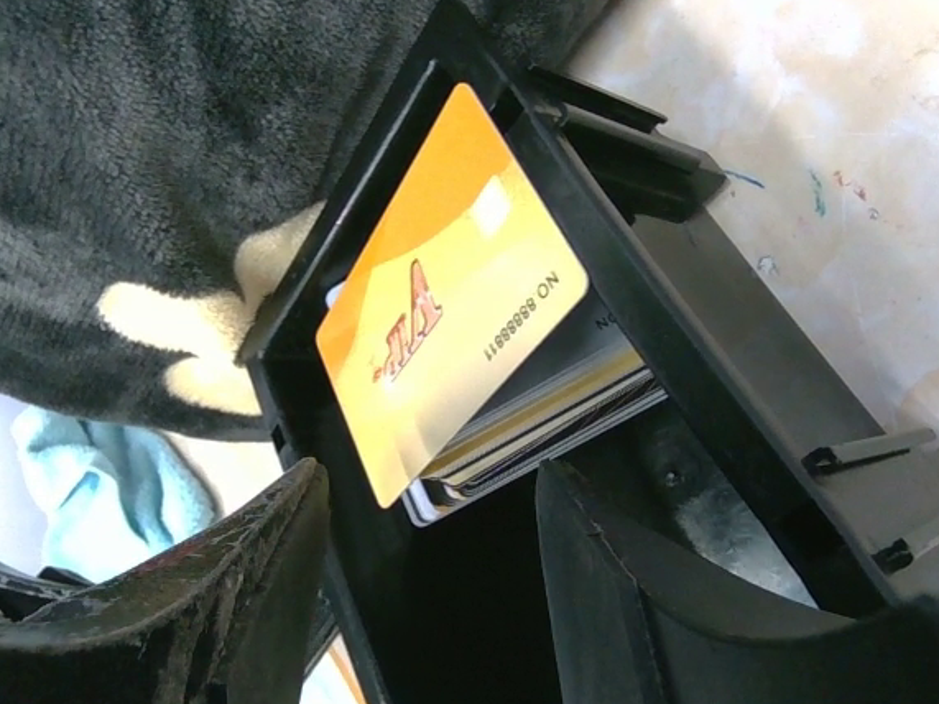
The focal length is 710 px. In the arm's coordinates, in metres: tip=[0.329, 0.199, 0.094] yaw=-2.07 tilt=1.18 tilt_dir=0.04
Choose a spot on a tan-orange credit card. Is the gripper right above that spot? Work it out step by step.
Tan-orange credit card: at (466, 283)
Where the gripper would land: (655, 457)
Offset right in the image ≈ 0.008 m (measured parallel to the ground, though from here the point appears left of the landing spot)
Offset up in the image ≈ 0.039 m
Image right, in the arm's axes = (cos(yaw), sin(yaw)) = (cos(-2.07), sin(-2.07)) = (-0.479, -0.878)
Image up, in the arm's axes = (-sin(yaw), cos(yaw)) = (0.878, -0.479)
Move = offset right * image right + offset up * image up = 0.008 * (-0.479, -0.878) + 0.039 * (0.878, -0.479) = (0.030, -0.026) m
New position = tip + move = (0.329, 0.199) + (0.030, -0.026) = (0.359, 0.173) m
Distance to move = sqrt(0.030^2 + (-0.026)^2) = 0.040 m
Lined up (within 0.02 m)? 0.040 >= 0.02, so no
